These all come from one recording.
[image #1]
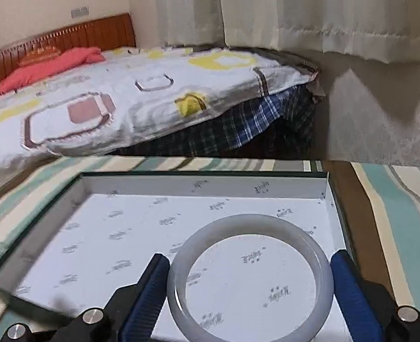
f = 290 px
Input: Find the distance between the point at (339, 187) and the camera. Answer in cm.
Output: 33.8
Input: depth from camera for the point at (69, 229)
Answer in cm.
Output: 32.2
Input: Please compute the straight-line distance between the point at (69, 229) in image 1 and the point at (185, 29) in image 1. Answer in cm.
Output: 127.0
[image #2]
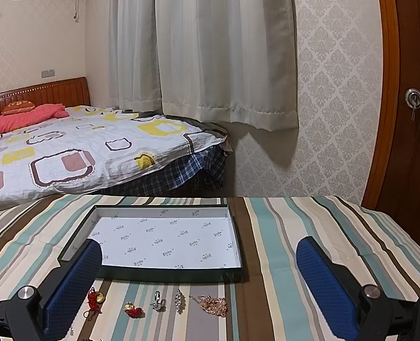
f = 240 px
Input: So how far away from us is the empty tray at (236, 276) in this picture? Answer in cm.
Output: 37.0
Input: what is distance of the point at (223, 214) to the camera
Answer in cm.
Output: 56.3
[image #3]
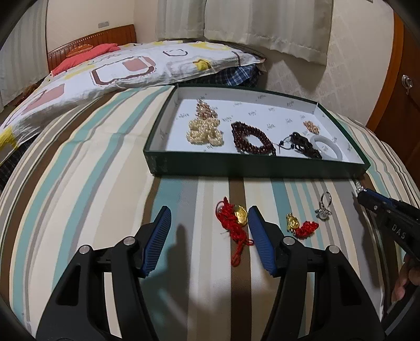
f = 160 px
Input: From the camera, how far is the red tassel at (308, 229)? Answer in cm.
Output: 12.7
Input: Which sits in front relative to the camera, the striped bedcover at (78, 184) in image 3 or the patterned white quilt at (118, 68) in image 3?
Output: striped bedcover
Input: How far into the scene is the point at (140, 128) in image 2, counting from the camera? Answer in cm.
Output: 120.5
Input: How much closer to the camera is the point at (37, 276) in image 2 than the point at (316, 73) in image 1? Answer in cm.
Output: 52.1
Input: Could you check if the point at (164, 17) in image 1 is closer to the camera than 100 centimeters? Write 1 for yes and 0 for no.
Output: 0
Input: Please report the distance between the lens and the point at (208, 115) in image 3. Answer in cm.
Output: 25.5
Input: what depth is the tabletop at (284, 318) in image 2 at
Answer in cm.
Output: 29.8
